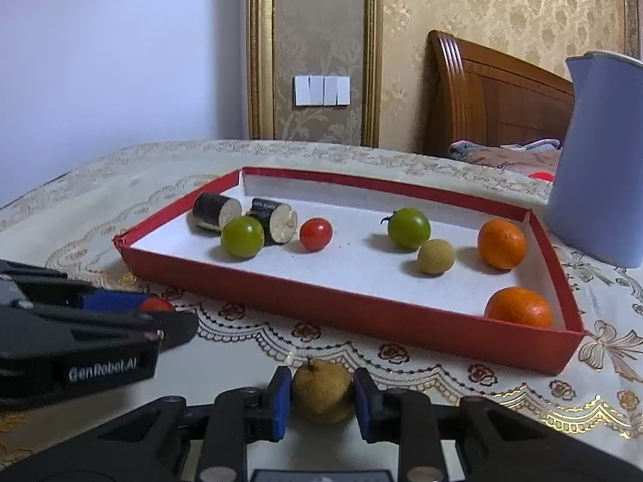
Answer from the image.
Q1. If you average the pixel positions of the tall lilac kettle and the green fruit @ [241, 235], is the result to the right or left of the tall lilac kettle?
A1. left

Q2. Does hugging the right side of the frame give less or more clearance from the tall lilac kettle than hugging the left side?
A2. less

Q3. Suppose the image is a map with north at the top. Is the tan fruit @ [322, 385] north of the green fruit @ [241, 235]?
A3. no

